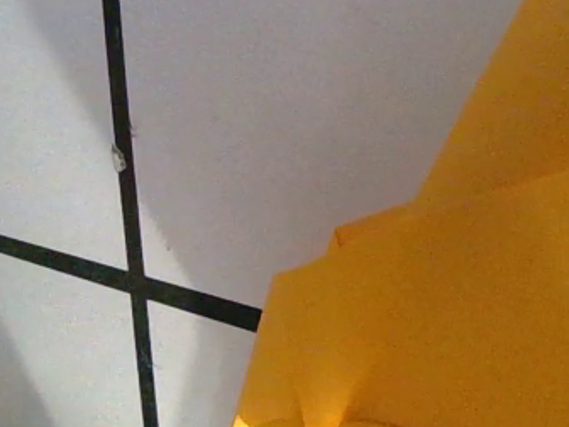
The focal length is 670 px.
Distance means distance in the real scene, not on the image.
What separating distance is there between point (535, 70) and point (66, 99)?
7.6cm

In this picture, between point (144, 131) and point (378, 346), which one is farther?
point (144, 131)

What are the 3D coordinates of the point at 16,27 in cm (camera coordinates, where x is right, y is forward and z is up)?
(-4.5, 11.5, 3.1)

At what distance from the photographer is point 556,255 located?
64 millimetres

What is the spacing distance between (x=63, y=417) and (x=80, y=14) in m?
0.08

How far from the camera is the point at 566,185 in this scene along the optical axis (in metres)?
0.06

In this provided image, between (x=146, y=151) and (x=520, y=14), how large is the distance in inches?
2.32

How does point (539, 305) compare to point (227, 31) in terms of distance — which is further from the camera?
point (227, 31)

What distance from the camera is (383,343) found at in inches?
3.15

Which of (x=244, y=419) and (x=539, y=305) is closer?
(x=539, y=305)

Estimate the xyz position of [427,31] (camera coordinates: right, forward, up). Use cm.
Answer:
(1.5, 7.1, 1.9)

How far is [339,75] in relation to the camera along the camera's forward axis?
79 millimetres

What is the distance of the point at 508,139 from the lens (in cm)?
6.6

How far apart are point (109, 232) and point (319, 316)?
0.04m

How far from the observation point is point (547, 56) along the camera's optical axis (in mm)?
62

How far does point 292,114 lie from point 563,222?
0.04 meters

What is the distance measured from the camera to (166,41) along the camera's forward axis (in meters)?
0.09

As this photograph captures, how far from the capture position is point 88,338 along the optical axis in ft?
0.41

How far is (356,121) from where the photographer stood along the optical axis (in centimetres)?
7.9

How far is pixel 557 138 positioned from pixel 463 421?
34 mm

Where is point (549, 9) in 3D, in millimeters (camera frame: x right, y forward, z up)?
(25, 61, 19)
